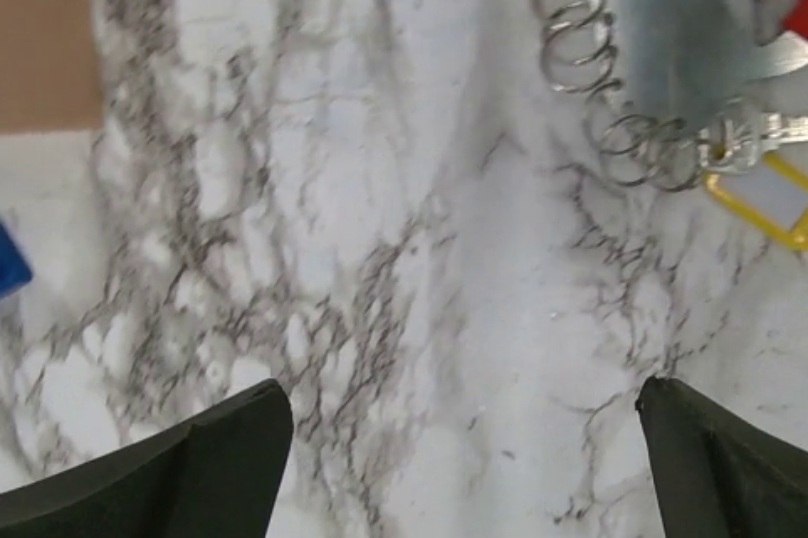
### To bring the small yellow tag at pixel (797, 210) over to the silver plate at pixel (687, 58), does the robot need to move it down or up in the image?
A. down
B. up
B. up

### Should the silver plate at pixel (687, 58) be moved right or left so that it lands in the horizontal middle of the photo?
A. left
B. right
A. left

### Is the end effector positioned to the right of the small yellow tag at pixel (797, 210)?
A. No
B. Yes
A. No

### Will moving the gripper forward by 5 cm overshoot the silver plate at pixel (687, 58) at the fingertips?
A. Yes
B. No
B. No

